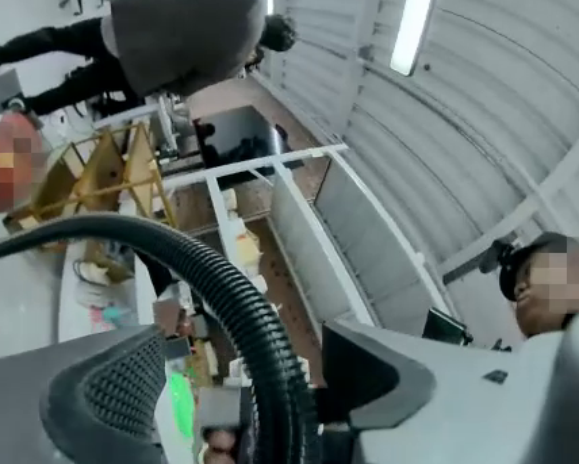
Is pixel column 242, row 83 out past 1 meter from the camera?
Answer: yes
Is pixel column 221, row 148 out past 3 meters from the camera?
Answer: no
Is pixel column 317, row 250 out past 0.5 meters from the camera?
Answer: yes
Is pixel column 236, row 158 out past 0.8 meters from the camera?
Answer: yes
